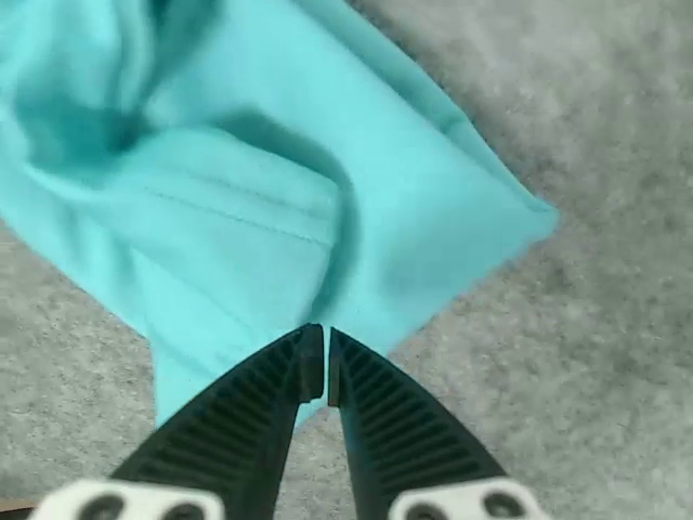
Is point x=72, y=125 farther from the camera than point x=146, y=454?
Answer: Yes
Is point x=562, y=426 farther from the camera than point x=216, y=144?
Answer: Yes
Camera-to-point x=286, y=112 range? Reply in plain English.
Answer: I'd say 142 mm.
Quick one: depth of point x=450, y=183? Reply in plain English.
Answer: 143 mm or so.
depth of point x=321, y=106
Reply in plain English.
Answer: Looks like 140 mm.
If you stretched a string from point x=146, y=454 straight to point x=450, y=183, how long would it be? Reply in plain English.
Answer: That's roughly 103 mm.
